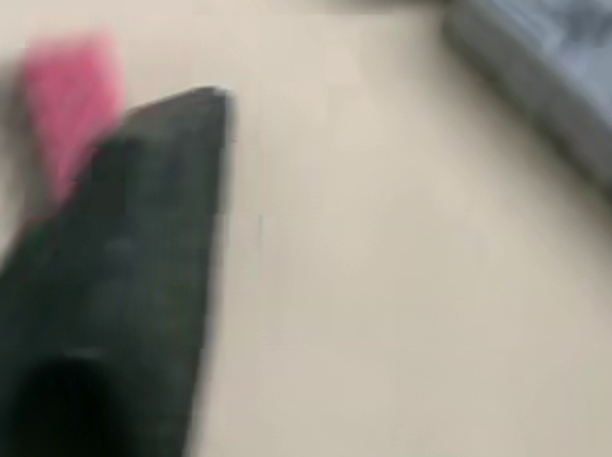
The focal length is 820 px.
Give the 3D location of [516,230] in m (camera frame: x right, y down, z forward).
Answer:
(0.051, 0.001, 0.194)

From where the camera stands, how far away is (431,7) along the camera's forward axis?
0.227 meters

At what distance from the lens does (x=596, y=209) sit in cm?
20.2

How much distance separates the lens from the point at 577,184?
0.672 feet

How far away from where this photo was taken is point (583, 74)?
0.658 feet

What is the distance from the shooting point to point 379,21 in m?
0.219

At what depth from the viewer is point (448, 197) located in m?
0.195

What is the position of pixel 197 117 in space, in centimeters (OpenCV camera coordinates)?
(-1.2, -1.2, 9.0)

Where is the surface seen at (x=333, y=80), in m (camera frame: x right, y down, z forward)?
(0.007, -0.037, 0.205)

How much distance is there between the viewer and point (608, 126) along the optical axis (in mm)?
194

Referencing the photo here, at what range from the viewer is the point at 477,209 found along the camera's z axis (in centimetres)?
19.4

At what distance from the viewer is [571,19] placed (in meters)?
0.217
